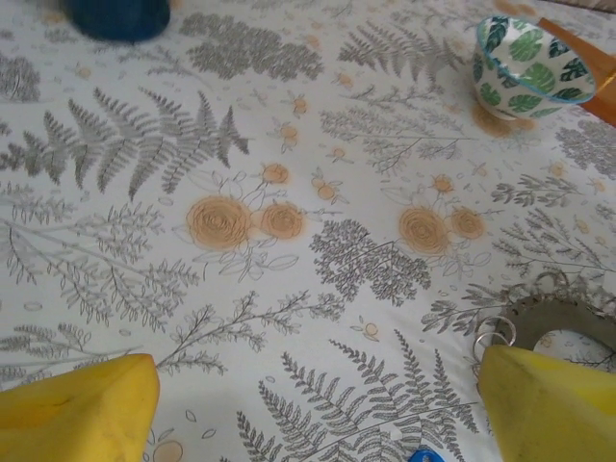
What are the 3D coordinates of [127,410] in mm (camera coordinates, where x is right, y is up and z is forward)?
(-39, -38, 79)

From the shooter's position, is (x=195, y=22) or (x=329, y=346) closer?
(x=329, y=346)

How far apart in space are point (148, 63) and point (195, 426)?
0.877 feet

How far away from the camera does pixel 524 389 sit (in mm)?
74

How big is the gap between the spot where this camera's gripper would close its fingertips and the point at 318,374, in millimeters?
123

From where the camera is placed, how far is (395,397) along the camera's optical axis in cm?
21.2

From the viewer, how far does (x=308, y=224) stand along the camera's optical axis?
0.842 ft

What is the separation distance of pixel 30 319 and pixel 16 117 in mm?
140

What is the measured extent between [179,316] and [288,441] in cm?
8.7

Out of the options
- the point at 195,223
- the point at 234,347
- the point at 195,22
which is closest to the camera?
the point at 234,347

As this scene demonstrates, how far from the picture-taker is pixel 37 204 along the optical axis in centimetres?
21.7

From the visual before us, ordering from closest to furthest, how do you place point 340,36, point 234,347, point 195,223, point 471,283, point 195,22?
point 234,347 → point 195,223 → point 471,283 → point 195,22 → point 340,36

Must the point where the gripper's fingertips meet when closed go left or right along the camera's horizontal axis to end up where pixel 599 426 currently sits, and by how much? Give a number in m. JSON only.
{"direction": "right", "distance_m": 0.043}

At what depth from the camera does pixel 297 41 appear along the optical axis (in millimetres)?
359

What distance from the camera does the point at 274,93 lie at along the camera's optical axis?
31.5cm

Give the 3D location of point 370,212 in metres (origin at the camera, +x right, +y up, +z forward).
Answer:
(0.043, 0.014, 0.275)

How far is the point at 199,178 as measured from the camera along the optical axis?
254 millimetres

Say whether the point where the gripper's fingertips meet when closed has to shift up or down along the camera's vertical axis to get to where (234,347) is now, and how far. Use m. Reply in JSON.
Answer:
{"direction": "down", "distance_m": 0.029}

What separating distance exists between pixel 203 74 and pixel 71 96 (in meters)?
0.098

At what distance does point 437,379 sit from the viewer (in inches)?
8.79

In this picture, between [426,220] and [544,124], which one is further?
[544,124]

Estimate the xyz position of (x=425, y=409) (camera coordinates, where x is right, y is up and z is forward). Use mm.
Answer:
(65, -102, 213)

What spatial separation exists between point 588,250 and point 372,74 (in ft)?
0.811

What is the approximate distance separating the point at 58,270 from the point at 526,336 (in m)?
0.293

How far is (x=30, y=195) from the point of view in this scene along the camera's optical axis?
219mm

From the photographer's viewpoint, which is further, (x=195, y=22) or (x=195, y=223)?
(x=195, y=22)

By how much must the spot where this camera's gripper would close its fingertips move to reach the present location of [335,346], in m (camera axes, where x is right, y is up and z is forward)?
(0.012, -0.032, 0.125)
